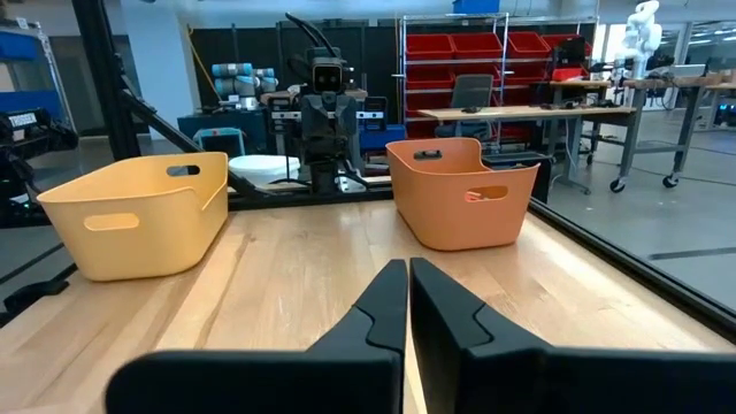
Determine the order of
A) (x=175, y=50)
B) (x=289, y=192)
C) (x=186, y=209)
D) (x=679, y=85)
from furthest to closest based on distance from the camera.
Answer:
(x=175, y=50), (x=679, y=85), (x=289, y=192), (x=186, y=209)

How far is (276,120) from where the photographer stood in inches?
22.44

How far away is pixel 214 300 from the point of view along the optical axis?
437 mm

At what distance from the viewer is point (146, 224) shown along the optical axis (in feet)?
1.49

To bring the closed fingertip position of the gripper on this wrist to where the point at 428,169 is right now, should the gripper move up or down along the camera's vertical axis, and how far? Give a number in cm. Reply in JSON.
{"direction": "up", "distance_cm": 9.8}

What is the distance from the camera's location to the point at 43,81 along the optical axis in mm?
3680

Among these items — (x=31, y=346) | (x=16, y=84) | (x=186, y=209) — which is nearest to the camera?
(x=31, y=346)

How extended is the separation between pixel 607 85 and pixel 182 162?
12.556 feet

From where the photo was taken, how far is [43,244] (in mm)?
2594

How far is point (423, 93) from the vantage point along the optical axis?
12.555 feet

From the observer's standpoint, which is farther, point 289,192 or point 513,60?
point 513,60

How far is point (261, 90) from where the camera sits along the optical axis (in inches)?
105.84

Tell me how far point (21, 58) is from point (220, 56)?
172.8 centimetres

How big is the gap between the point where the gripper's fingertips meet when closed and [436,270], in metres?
0.02

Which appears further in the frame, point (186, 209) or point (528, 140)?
point (528, 140)

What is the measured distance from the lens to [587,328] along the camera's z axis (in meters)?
0.36

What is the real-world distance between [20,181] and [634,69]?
414.1 centimetres

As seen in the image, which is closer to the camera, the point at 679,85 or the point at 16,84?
the point at 679,85

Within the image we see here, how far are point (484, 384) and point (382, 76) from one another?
414.2 centimetres

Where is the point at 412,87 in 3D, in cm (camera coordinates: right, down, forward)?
(42.8, -124.2, 380.2)

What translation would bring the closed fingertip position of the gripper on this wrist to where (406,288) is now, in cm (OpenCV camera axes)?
(-0.2, -0.1, -2.5)

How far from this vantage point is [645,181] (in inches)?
144.10

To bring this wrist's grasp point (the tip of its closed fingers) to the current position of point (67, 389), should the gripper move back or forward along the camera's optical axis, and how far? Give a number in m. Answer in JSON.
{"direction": "forward", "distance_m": 0.206}

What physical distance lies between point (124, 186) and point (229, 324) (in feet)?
1.30

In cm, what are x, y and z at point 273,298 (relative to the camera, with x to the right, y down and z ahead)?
(-11.5, 10.6, 43.8)

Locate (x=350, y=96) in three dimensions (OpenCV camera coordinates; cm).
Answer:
(-3.1, -17.1, 56.0)

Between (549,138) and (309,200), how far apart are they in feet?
11.73
